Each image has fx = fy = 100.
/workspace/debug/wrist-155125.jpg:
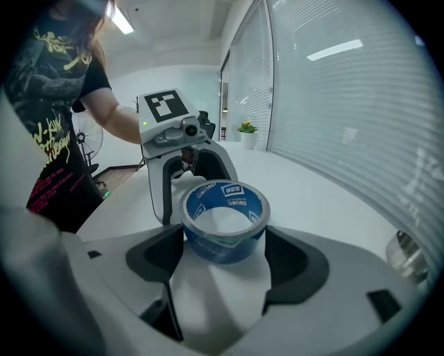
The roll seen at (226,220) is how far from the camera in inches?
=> 5.0 in
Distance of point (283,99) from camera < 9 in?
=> no
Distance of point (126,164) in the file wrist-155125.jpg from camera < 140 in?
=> yes
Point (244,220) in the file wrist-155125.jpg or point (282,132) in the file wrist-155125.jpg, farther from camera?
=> point (282,132) in the file wrist-155125.jpg
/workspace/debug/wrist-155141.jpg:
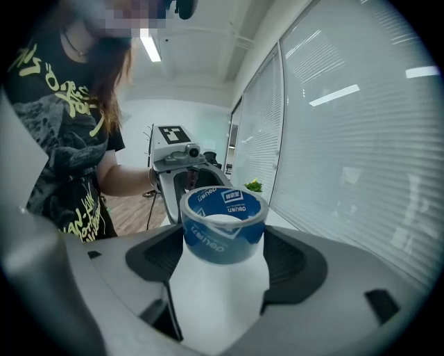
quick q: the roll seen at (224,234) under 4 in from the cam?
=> yes
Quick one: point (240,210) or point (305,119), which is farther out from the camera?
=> point (305,119)
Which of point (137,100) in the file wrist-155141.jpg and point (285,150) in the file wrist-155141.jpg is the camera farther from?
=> point (137,100) in the file wrist-155141.jpg
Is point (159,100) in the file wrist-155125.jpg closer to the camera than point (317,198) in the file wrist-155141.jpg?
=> yes
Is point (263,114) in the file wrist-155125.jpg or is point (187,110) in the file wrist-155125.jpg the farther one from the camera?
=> point (263,114) in the file wrist-155125.jpg
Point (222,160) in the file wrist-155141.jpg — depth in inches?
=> 99.6 in
